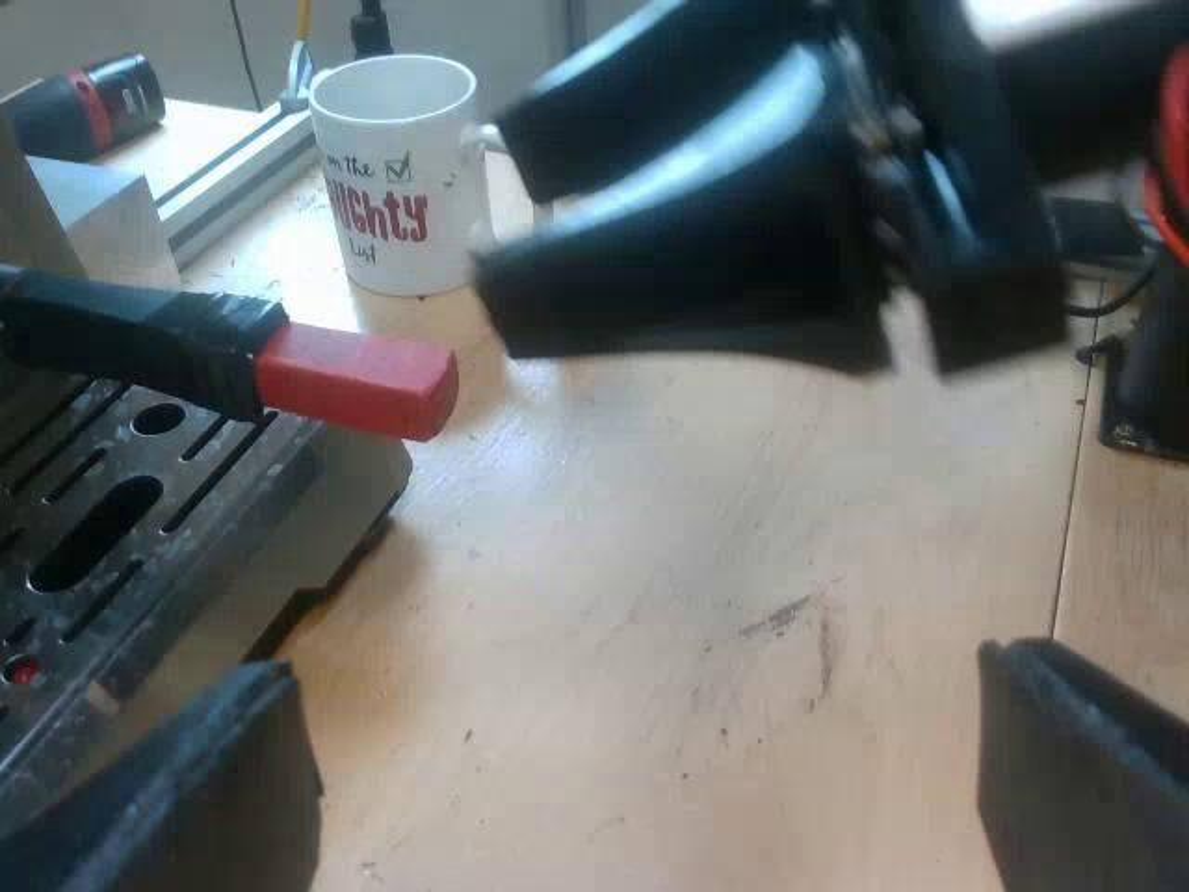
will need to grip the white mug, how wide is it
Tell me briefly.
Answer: About 7.6 cm across.
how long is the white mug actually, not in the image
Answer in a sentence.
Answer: It's about 12.0 cm long.
